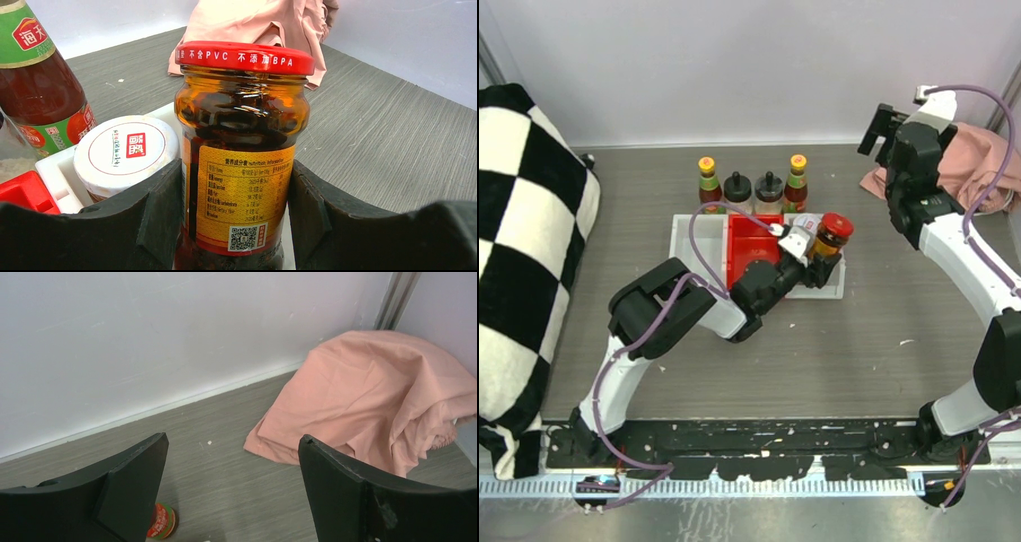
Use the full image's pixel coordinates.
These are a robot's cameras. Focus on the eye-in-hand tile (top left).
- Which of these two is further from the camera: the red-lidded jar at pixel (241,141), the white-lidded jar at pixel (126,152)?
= white-lidded jar
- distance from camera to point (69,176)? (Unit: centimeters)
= 15.5
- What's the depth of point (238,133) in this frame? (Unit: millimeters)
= 93
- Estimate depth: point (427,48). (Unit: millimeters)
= 427
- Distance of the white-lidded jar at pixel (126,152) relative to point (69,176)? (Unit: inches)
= 1.8
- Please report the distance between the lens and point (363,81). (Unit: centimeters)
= 42.9
